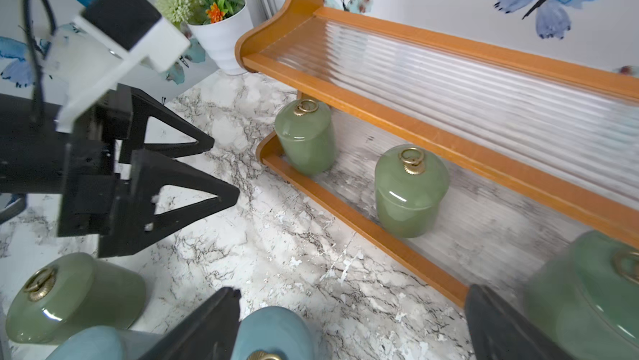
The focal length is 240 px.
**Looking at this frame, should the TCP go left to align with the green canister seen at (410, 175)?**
No.

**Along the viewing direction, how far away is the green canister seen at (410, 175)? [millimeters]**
Approximately 233mm.

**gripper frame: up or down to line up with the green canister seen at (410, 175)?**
Down.

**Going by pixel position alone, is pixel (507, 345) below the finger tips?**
Yes.

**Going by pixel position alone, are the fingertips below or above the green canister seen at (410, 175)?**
Below.

